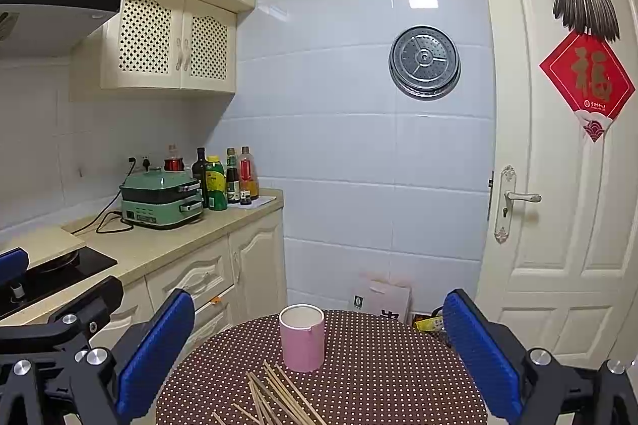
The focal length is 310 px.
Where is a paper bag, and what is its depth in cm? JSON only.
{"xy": [382, 297], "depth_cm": 119.9}
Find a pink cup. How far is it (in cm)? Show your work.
Pixel: (302, 339)
Edges: (280, 338), (325, 338)
Apparent size = 325 - 280 = 45 px
Real size ≈ 7.8 cm
Depth = focal length × real size / apparent size = 310 × 7.8 / 45 = 53.7 cm
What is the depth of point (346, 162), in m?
1.304
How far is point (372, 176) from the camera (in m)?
1.273
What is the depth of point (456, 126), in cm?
108.9
